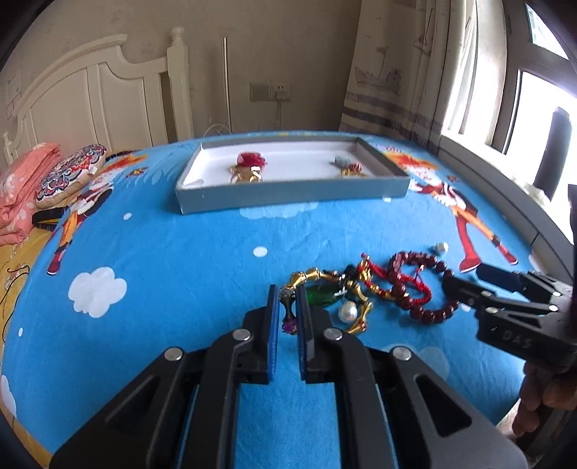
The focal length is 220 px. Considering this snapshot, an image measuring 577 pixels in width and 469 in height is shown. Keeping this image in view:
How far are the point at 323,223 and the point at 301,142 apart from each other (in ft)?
0.689

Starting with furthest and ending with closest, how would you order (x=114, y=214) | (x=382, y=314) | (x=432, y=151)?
1. (x=432, y=151)
2. (x=114, y=214)
3. (x=382, y=314)

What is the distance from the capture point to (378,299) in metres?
0.164

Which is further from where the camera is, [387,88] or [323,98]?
[323,98]

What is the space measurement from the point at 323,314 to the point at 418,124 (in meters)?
0.637

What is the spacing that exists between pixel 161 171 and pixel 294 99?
0.768 metres

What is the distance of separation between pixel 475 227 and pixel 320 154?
286mm

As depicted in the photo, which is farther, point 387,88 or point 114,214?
point 387,88

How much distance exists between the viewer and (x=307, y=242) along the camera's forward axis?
0.689 feet

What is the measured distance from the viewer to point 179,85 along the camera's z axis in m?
0.663

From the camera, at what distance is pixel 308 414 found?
102 mm

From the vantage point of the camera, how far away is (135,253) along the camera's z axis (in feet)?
0.628

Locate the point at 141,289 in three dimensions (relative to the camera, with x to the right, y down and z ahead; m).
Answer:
(-0.129, 0.045, 0.161)

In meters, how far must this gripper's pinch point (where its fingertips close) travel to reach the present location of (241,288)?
0.054

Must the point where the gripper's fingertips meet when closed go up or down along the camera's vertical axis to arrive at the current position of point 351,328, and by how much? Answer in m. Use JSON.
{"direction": "down", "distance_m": 0.028}

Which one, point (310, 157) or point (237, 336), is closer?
point (237, 336)

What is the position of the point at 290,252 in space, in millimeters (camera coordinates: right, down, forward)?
(3, 13, 201)

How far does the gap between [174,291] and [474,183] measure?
0.566 meters

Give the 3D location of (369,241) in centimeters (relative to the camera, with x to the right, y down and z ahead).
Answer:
(8.2, 0.4, 21.3)

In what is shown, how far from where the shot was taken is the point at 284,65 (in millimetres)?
739

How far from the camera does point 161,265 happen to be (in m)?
0.183

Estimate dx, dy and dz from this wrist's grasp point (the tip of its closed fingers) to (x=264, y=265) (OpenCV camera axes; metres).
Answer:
(-0.020, -0.011, 0.058)

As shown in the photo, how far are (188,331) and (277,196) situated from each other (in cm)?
16.6

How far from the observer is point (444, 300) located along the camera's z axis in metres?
0.159

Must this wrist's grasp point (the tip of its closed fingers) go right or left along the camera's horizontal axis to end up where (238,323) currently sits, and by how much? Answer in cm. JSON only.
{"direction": "left", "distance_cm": 3.5}

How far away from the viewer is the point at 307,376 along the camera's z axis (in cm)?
6.7

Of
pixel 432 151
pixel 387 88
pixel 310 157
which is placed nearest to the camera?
pixel 310 157
